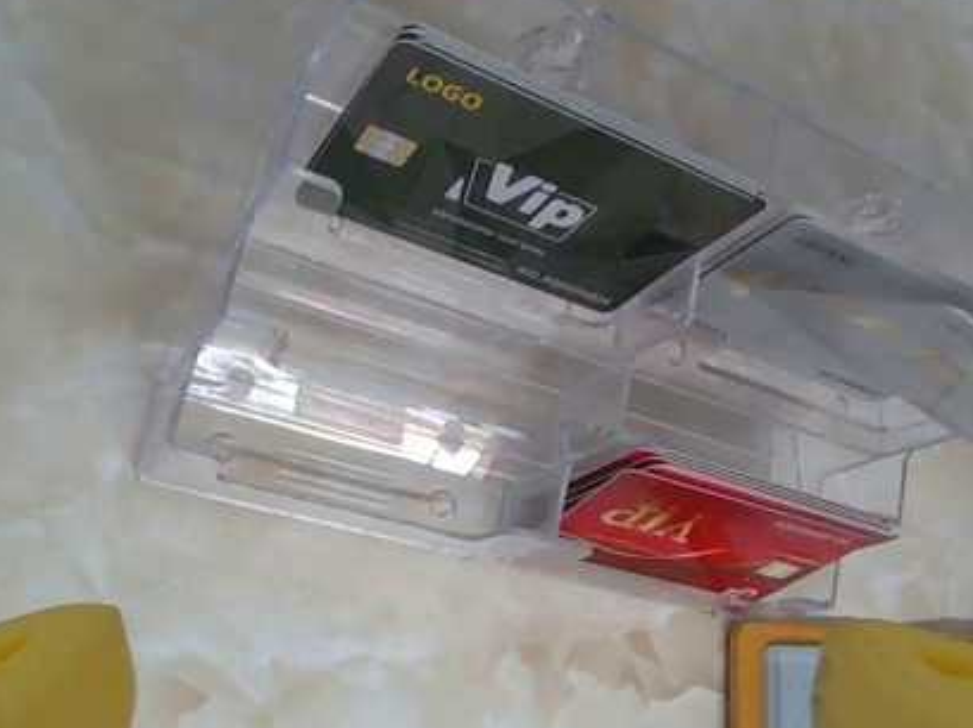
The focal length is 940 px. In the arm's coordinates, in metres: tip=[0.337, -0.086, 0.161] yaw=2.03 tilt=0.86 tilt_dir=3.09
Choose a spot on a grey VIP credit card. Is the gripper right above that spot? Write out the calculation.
Grey VIP credit card: pixel (479, 165)
Going straight down, the gripper lands at: (162, 612)
Error right in the picture: about 0.038 m
Error up in the picture: about 0.090 m
Picture right, in the arm's axes = (cos(yaw), sin(yaw)) = (cos(2.03), sin(2.03)) = (-0.443, 0.896)
Picture up, in the arm's axes = (-sin(yaw), cos(yaw)) = (-0.896, -0.443)
Move = error right * picture right + error up * picture up = 0.038 * (-0.443, 0.896) + 0.090 * (-0.896, -0.443) = (-0.097, -0.006) m
Target = tip + move = (0.337, -0.086) + (-0.097, -0.006) = (0.240, -0.092) m
Distance to move = sqrt((-0.097)^2 + (-0.006)^2) = 0.097 m
Lined up (within 0.02 m)? 0.097 >= 0.02, so no
